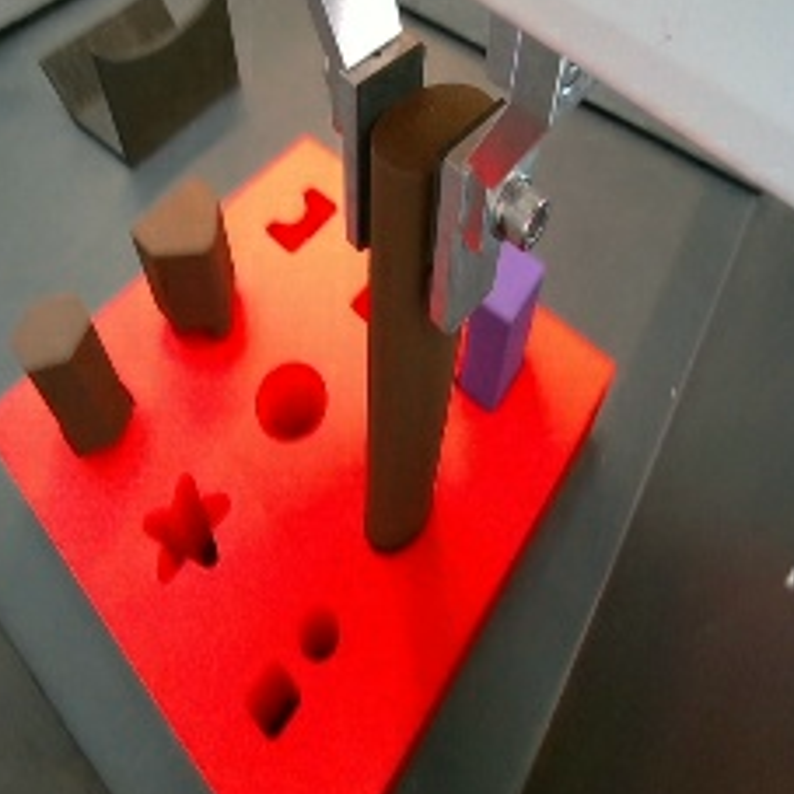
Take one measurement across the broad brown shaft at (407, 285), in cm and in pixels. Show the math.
Physical size: about 14.8 cm
Opposite edges: (371, 543), (436, 89)
Size in the image = sqrt((436 - 371)^2 + (543 - 89)^2) = 459 px
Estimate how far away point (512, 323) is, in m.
0.233
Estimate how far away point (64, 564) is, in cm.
28.7
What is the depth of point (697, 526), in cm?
23.5
